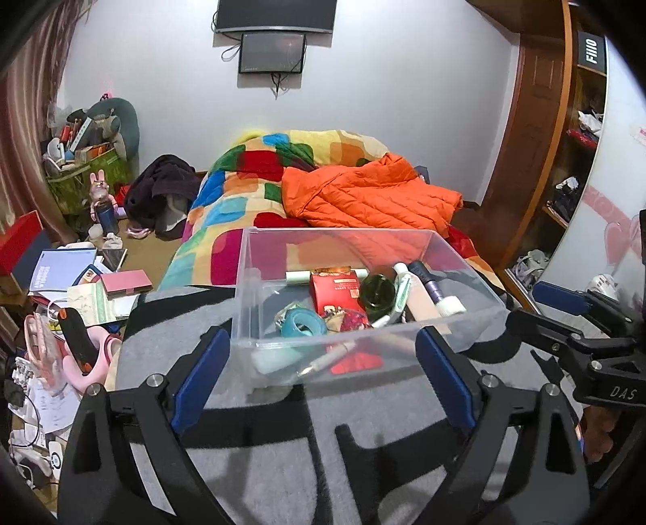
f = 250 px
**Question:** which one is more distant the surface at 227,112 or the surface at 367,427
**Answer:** surface at 227,112

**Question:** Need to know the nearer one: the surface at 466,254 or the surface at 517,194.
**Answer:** surface at 466,254

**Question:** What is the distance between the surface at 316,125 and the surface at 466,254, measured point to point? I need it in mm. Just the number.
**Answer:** 1361

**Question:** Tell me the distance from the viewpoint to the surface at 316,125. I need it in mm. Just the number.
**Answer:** 1548

